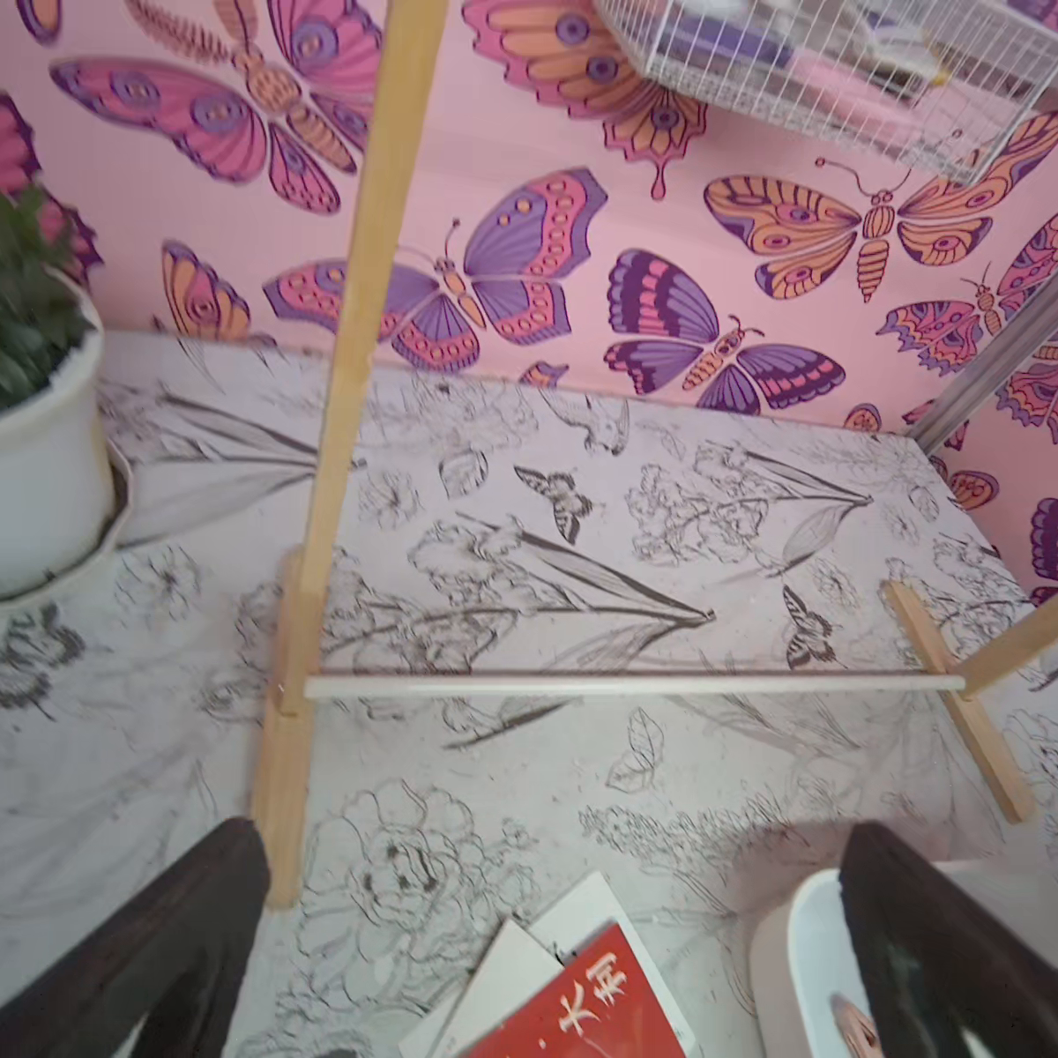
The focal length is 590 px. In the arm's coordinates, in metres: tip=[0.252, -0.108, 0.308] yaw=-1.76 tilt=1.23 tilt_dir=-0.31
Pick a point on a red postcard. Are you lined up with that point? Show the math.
Red postcard: at (594, 1016)
Where the gripper would land, going straight down: (379, 1028)
Error right in the image ≈ 0.117 m
Error up in the image ≈ 0.007 m
Image right, in the arm's axes = (cos(yaw), sin(yaw)) = (cos(-1.76), sin(-1.76)) = (-0.188, -0.982)
Image up, in the arm's axes = (-sin(yaw), cos(yaw)) = (0.982, -0.188)
Move = error right × image right + error up × image up = 0.117 × (-0.188, -0.982) + 0.007 × (0.982, -0.188) = (-0.015, -0.116) m
New position = tip + move = (0.252, -0.108) + (-0.015, -0.116) = (0.237, -0.224) m
Length of the move = √((-0.015)² + (-0.116)²) = 0.117 m
Lined up (within 0.02 m)? 0.117 ≥ 0.02, so no
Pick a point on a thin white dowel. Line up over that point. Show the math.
Thin white dowel: at (412, 685)
Where the gripper would land, going straight down: (379, 1028)
Error right in the image ≈ -0.013 m (measured in the arm's xy plane; from this camera angle, the point appears right of the landing spot)
Error up in the image ≈ 0.165 m
Image right, in the arm's axes = (cos(yaw), sin(yaw)) = (cos(-1.76), sin(-1.76)) = (-0.188, -0.982)
Image up, in the arm's axes = (-sin(yaw), cos(yaw)) = (0.982, -0.188)
Move = error right × image right + error up × image up = -0.013 × (-0.188, -0.982) + 0.165 × (0.982, -0.188) = (0.164, -0.018) m
New position = tip + move = (0.252, -0.108) + (0.164, -0.018) = (0.416, -0.126) m
Length of the move = √(0.164² + (-0.018)²) = 0.165 m
Lined up before moving (within 0.02 m)? 0.165 ≥ 0.02, so no
